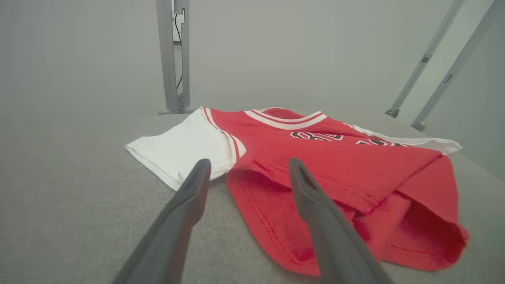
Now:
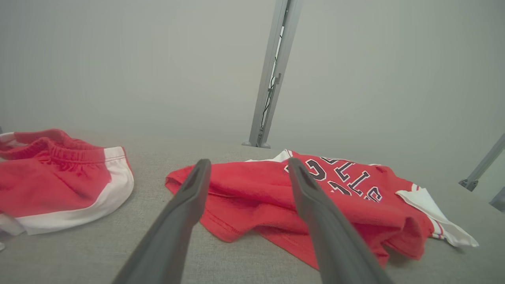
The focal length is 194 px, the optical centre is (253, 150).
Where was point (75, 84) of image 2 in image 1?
out of view
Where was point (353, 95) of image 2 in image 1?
[280, 32]
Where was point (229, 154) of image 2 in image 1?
[109, 134]
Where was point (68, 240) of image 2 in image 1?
out of view
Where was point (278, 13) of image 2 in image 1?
out of view
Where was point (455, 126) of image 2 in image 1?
[381, 58]
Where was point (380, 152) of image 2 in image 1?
[315, 96]
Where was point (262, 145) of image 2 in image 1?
[185, 110]
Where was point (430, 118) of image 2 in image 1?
[358, 53]
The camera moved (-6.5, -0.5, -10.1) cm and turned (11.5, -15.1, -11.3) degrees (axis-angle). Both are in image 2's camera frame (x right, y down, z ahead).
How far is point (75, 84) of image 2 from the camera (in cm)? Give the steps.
Same point in image 1: out of view, so can't triangulate
Depth by eye ~ 58.3 cm
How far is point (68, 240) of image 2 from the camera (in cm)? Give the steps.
Same point in image 1: out of view, so can't triangulate
Depth by eye ~ 17.7 cm
